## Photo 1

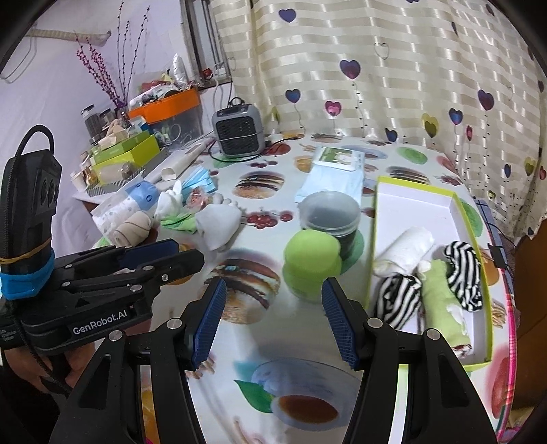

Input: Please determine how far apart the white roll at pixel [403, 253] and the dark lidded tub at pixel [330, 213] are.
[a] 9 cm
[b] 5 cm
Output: [a]
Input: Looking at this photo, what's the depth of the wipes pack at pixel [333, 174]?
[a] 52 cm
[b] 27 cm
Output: [b]
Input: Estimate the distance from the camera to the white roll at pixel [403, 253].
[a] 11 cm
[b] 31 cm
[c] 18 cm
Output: [c]
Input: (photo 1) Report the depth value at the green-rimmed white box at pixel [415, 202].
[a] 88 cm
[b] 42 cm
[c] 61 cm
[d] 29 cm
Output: [d]
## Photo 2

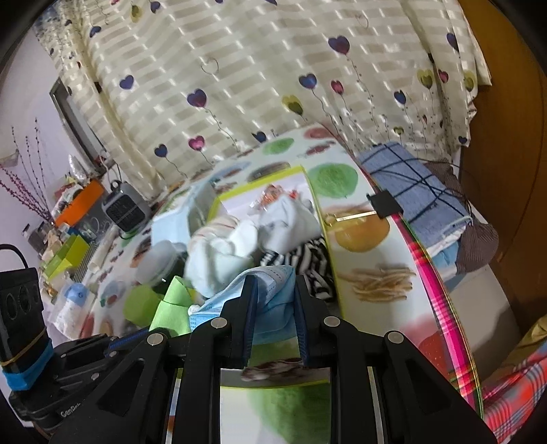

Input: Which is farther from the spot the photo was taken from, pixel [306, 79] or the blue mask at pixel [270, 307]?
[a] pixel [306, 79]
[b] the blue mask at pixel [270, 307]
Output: [a]
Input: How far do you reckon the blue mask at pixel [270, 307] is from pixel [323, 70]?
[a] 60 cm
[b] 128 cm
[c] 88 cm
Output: [a]
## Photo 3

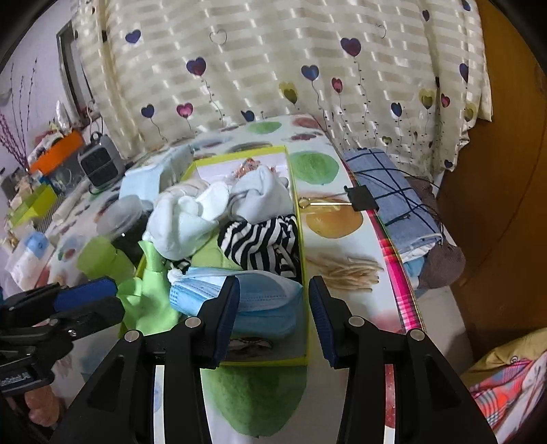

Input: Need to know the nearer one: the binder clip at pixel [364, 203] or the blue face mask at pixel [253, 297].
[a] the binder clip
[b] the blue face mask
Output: [b]
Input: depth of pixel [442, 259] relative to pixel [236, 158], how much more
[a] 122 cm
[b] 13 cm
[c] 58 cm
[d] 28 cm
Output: [b]
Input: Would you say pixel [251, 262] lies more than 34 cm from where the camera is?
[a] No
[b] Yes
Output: [a]
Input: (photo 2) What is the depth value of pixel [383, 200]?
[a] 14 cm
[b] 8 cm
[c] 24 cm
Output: [c]
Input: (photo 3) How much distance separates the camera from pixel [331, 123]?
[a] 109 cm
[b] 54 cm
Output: [b]
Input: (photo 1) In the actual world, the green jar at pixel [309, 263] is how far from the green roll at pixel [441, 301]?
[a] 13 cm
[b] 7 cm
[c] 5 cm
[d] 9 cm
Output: [a]
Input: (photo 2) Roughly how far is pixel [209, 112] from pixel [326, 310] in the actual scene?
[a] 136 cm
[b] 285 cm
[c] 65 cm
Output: [c]
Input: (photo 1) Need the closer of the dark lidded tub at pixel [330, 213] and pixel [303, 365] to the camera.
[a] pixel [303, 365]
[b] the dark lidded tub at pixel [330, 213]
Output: [a]
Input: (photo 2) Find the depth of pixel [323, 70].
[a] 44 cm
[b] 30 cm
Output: [a]
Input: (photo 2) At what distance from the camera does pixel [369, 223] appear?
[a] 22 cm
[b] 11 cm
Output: [a]
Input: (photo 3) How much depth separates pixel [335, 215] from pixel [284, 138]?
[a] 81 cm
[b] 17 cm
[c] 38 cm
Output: [b]
